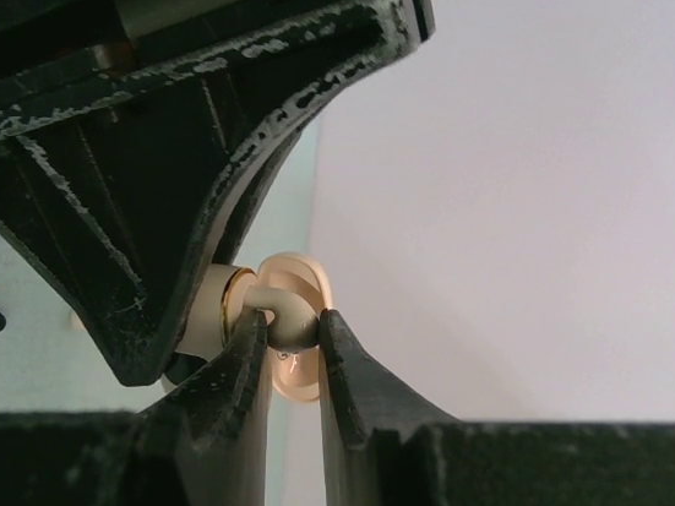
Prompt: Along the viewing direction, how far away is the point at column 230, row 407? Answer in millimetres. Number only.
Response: 78

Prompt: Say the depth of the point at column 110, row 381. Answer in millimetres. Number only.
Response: 399

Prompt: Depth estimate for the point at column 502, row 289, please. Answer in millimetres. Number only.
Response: 714

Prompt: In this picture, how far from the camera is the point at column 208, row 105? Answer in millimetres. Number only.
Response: 98

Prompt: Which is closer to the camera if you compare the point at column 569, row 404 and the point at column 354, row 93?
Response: point at column 569, row 404

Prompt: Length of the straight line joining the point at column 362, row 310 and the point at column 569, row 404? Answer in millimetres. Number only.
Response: 288

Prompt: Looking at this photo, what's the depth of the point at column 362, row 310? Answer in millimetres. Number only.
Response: 765

